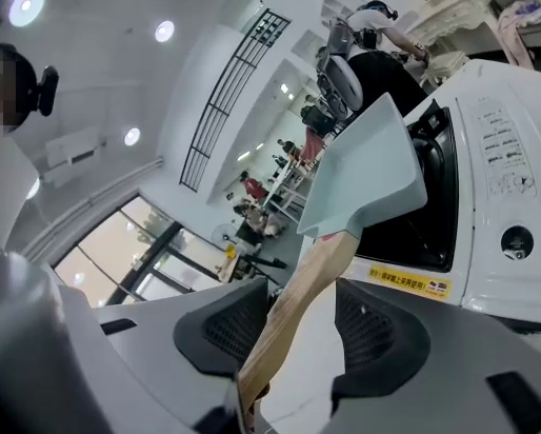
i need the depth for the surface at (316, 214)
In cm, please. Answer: 23.7cm
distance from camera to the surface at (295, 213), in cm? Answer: 297.4cm
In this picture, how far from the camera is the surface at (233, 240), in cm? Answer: 461.0cm
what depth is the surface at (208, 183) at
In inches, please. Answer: 198.7in
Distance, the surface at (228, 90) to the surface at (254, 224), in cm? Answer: 347.9cm
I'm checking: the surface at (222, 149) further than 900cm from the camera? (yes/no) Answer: no
